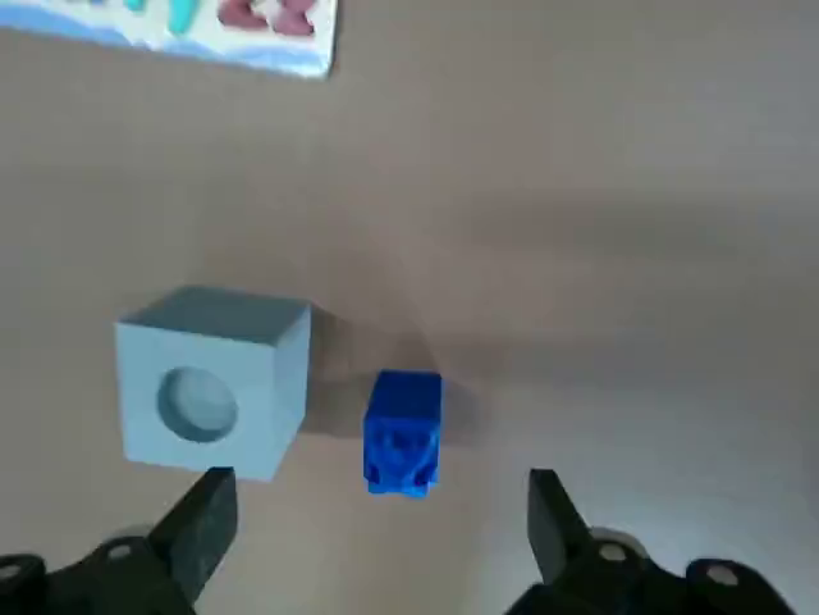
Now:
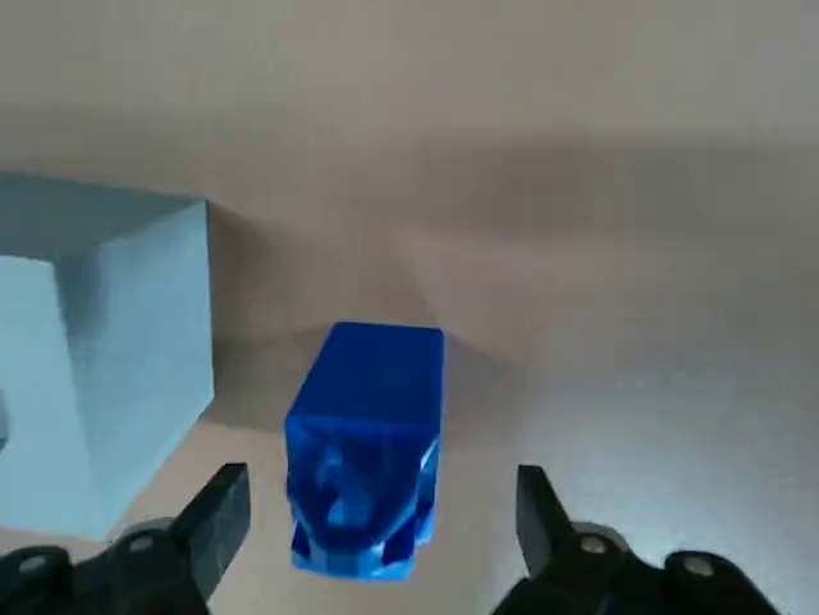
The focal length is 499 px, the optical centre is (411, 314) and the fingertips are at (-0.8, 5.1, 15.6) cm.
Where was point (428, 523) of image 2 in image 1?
[434, 473]
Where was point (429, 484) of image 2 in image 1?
[434, 452]
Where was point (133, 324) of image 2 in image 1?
[285, 373]
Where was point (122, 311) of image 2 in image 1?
[283, 367]
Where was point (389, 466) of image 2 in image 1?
[416, 442]
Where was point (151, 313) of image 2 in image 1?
[290, 367]
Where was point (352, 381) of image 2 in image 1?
[393, 402]
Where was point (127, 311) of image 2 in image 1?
[285, 367]
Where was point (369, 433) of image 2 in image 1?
[405, 426]
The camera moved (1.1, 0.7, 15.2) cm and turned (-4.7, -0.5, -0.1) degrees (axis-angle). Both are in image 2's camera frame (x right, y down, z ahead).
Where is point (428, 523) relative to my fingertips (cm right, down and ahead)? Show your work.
In image 1: (434, 473)
Lens distortion: small
Without the rotation = (434, 473) rotated by (4.7, 0.5, 0.1) degrees = (438, 429)
Parallax in y = 429 - 523 = -94 px
Pixels from centre = 429 - 314 = 115 px
Depth = (focal length * move down - pixels from centre * move ahead) / parallax = (499 * 0.7 - 115 * 15.2) / (-94) = (349.3 - 1748) / (-94) = -1398.7 / (-94) = 14.9 cm
Right of the camera = (x - centre x) * depth / focal length = (428 - 411) * 14.9 / 499 = 0.5 cm
Down from the camera = (y - centre y) * depth / focal length = (523 - 314) * 14.9 / 499 = 6.2 cm
Offset = (right, down, depth) - fingertips = (0.5, 6.2, 14.9) - (-0.8, 5.1, 15.6) = (1.3, 1.1, -0.7) cm
If I closed now, would that point be between the fingertips? maybe
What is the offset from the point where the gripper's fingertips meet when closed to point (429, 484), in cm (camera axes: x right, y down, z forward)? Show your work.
In image 1: (434, 452)
Lens distortion: small
Without the rotation = (434, 452) rotated by (4.7, 0.5, 0.1) degrees = (438, 409)
Parallax in y = 409 - 484 = -75 px
Pixels from centre = 409 - 314 = 95 px
Depth = (focal length * move down - pixels from centre * move ahead) / parallax = (499 * 0.7 - 95 * 15.2) / (-75) = (349.3 - 1444) / (-75) = -1094.7 / (-75) = 14.6 cm
Right of the camera = (x - centre x) * depth / focal length = (429 - 411) * 14.6 / 499 = 0.5 cm
Down from the camera = (y - centre y) * depth / focal length = (484 - 314) * 14.6 / 499 = 5.0 cm
Offset = (right, down, depth) - fingertips = (0.5, 5.0, 14.6) - (-0.8, 5.1, 15.6) = (1.3, -0.1, -1.0) cm
If I closed now, would that point be between the fingertips? yes
